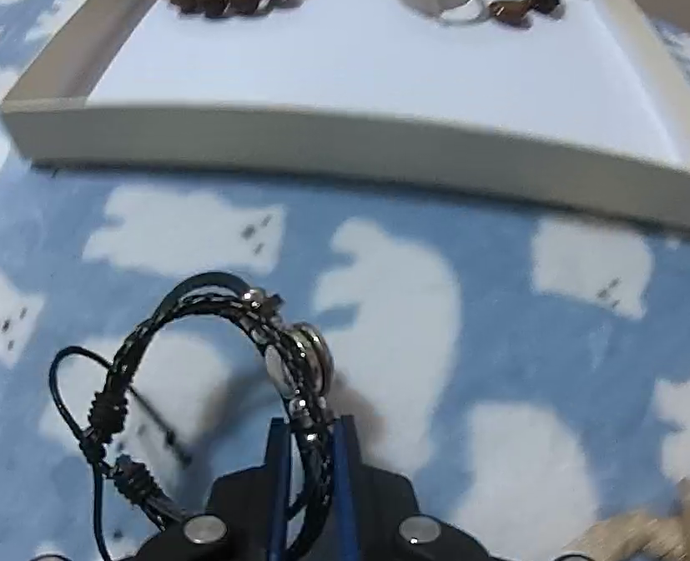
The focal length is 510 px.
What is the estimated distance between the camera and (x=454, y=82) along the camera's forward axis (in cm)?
24.2

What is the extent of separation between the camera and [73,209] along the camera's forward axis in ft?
0.620

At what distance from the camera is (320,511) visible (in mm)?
109

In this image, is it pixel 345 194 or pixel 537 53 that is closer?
pixel 345 194

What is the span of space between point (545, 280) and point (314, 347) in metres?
0.097

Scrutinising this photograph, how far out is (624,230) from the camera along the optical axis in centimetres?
19.8

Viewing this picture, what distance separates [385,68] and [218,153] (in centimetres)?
10.6

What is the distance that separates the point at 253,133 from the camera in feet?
0.596

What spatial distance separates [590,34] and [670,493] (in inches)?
11.27

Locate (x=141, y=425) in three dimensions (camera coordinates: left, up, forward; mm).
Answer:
(62, -44, 143)

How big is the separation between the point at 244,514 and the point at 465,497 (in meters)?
0.081

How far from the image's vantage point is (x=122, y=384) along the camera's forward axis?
0.382 feet

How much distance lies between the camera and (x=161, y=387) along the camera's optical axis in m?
0.151

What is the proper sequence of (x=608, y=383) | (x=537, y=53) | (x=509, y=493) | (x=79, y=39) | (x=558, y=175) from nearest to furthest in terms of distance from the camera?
(x=509, y=493) < (x=608, y=383) < (x=558, y=175) < (x=79, y=39) < (x=537, y=53)

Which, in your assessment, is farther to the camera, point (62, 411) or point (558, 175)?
point (558, 175)

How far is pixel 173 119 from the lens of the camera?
0.177 m

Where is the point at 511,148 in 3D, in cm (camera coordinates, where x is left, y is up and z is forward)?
(-6.0, 4.8, 17.5)

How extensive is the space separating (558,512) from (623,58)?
284 mm

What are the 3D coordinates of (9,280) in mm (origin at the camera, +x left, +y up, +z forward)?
(129, 1, 169)

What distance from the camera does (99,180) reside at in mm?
197

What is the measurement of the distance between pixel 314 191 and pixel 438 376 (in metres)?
0.086

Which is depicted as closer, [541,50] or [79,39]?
[79,39]

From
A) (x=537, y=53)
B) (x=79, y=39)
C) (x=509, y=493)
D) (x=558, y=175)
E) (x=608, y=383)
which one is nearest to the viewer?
(x=509, y=493)
